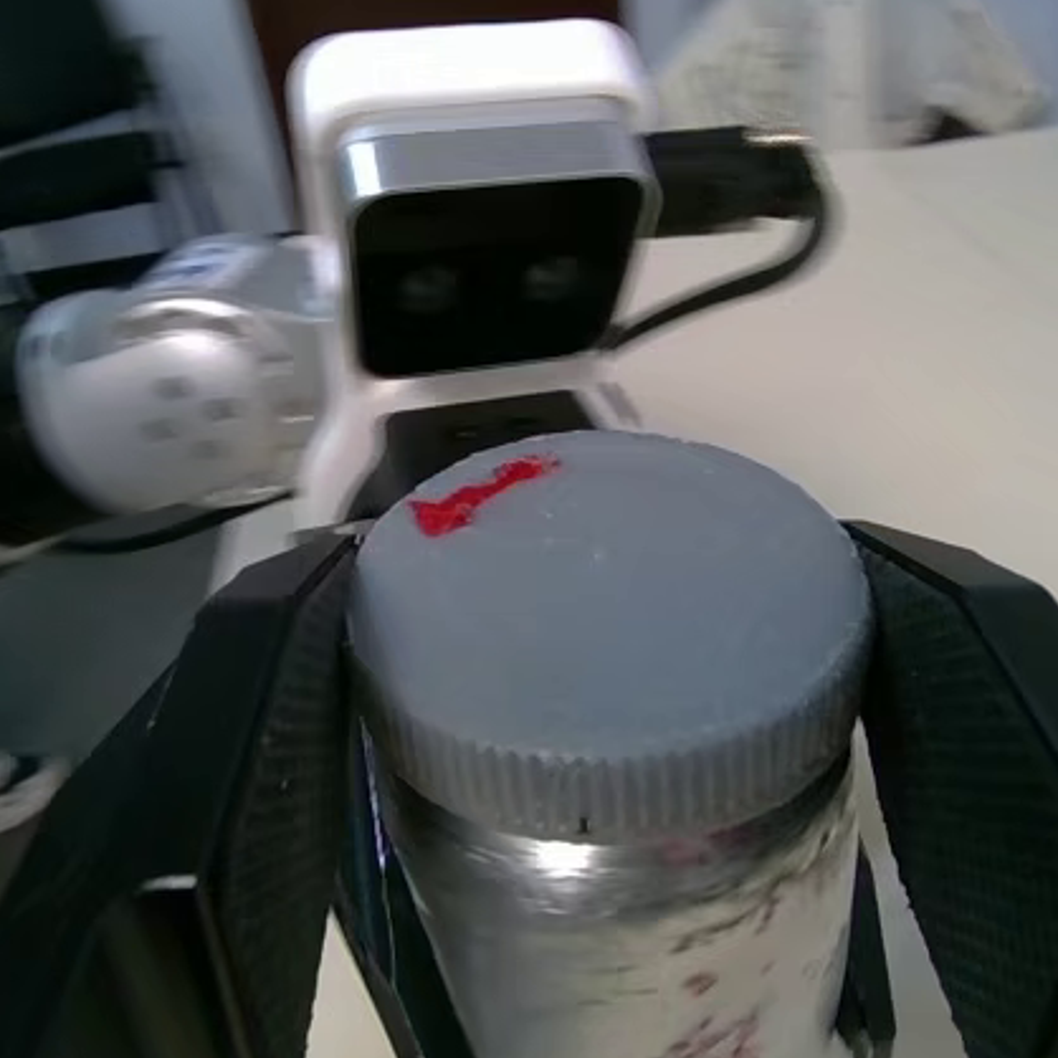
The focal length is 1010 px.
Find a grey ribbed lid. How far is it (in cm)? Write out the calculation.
Position in the image: (618, 656)
Edge pixels: (350, 636), (869, 636)
Size in the image = 869 - 350 = 519 px
Physical size ≈ 4.5 cm
Depth = focal length · physical size / size in the image = 1010 · 4.5 / 519 = 8.8 cm
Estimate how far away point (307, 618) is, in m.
0.083
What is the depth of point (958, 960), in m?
0.075
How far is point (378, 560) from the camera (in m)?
0.097
